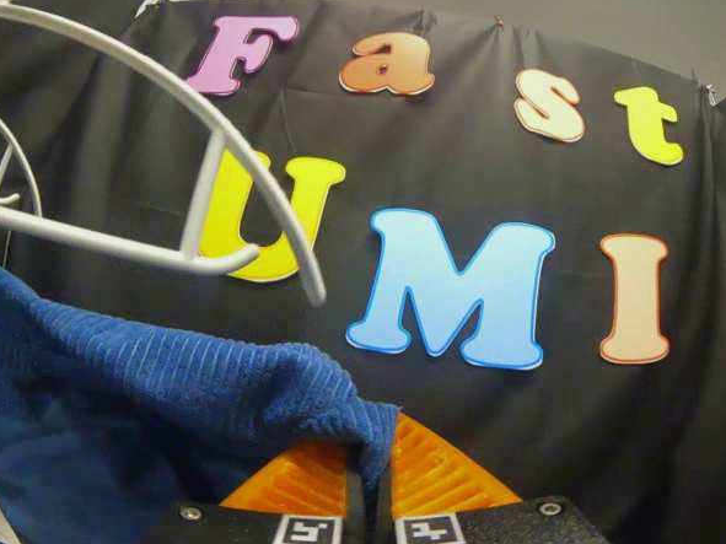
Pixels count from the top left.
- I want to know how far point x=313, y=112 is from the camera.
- Maybe 80.0 centimetres.
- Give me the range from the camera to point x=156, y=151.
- About 81.3 centimetres.
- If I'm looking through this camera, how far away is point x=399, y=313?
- Approximately 70.8 centimetres.
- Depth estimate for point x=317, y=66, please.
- Approximately 82.3 centimetres.
